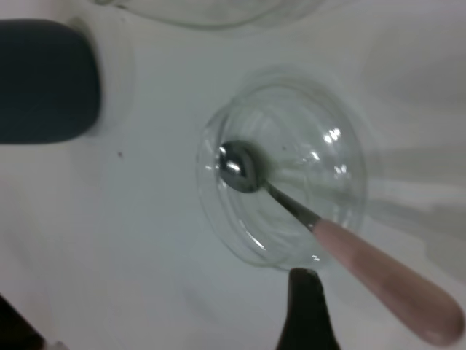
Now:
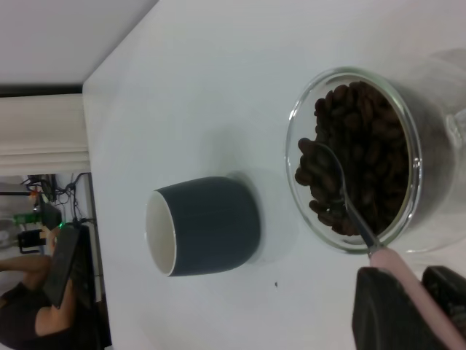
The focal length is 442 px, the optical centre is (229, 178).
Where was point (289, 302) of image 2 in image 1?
[135, 173]
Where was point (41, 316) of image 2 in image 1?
out of view
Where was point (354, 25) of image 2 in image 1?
out of view
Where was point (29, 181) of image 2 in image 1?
out of view
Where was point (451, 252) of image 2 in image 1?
[291, 55]
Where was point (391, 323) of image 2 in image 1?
on the gripper
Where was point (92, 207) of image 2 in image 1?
out of view
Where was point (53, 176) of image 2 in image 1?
out of view
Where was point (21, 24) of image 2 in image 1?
out of view
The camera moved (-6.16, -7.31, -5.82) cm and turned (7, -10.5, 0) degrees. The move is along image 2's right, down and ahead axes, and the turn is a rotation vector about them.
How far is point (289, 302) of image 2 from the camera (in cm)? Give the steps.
In image 1: (135, 173)
Lens distortion: small
With the camera's turn undone = (135, 173) rotated by (-7, 10.5, 0) degrees = (217, 227)
Shift in y = 227 - 302 = -75 px
Pixels from centre = 227 - 178 = 49 px
Depth = (focal length * move down - pixels from centre * move ahead) / shift = (442 * (-7.31) - 49 * (-5.82)) / (-75) = (-3231.02 - (-285.18)) / (-75) = -2945.84 / (-75) = 39.3 cm
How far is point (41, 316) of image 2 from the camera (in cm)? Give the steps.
In image 1: out of view, so can't triangulate
Estimated depth ~ 184.7 cm
